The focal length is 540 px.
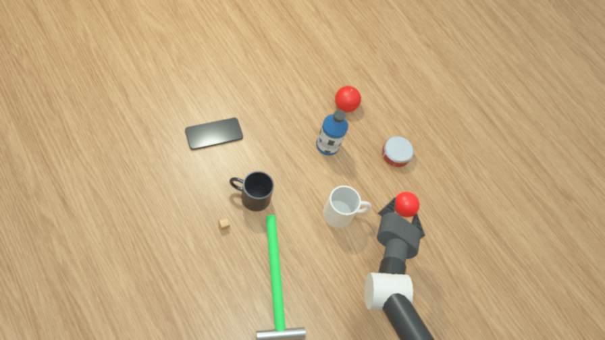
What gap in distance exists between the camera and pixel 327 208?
4.390 feet

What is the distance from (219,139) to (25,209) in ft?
1.629

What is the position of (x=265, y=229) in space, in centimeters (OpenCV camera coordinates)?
(-9.4, 14.8, 134.7)

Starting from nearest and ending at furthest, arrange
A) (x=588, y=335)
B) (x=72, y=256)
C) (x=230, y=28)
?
(x=72, y=256)
(x=588, y=335)
(x=230, y=28)

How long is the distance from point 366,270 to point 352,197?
0.608 ft

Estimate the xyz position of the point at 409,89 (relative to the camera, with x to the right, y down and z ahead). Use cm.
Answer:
(32.3, -24.3, 162.0)

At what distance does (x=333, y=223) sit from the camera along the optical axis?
1.362 meters

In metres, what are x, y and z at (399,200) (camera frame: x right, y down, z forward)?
(0.222, 0.069, 1.229)

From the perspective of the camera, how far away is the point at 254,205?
132.9cm

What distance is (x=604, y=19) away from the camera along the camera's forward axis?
189.6cm

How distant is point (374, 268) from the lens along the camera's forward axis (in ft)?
4.410

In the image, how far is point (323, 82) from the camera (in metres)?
1.581

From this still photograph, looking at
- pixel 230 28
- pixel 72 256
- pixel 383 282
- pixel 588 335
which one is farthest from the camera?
pixel 230 28

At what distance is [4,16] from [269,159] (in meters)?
0.857

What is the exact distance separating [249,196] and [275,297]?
247 mm

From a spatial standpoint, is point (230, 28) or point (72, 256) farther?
point (230, 28)

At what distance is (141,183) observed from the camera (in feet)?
4.434

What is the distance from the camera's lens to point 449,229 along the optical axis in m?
1.426

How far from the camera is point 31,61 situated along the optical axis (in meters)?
1.463

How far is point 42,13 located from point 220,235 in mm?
845

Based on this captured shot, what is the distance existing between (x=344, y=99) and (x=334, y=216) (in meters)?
0.354

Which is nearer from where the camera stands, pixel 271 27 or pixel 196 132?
pixel 196 132
